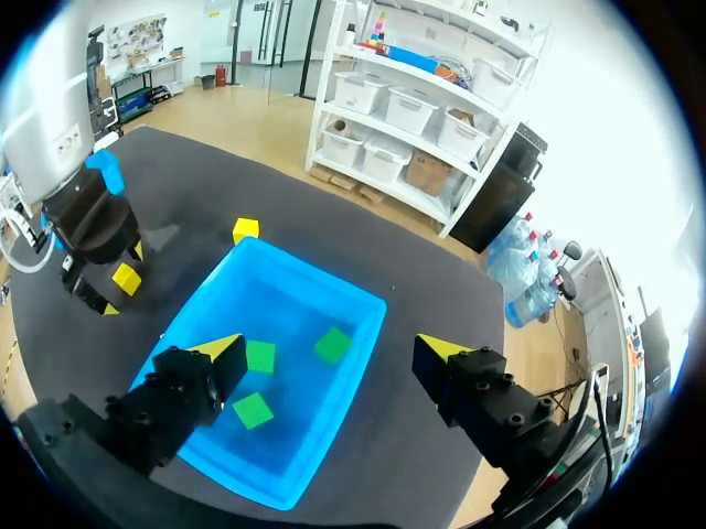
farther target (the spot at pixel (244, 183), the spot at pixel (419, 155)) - the spot at pixel (419, 155)
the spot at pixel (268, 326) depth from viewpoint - 255 mm
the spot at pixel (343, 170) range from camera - 1535 mm
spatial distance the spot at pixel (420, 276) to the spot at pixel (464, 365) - 295 mm
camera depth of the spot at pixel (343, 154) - 1466 mm
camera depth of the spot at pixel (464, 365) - 70 mm
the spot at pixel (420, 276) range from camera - 353 mm
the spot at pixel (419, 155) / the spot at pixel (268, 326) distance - 1441 mm
